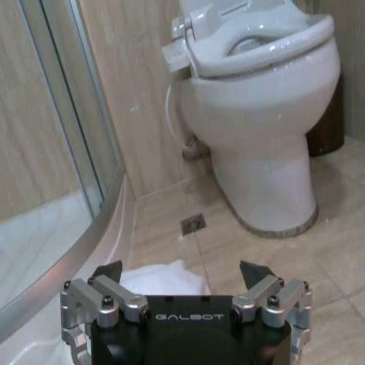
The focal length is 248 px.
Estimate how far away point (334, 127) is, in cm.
108.3
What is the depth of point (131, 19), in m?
1.14
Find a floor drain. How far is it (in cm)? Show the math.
Location: (190, 224)
Edge pixels: (181, 228), (204, 219)
Size in the image = √((204 - 181)² + (228 - 219)²) = 25 px
True size ≈ 10.2 cm
Depth = focal length × true size / size in the image = 248 × 10.2 / 25 = 101.2 cm
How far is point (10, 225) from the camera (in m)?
1.29
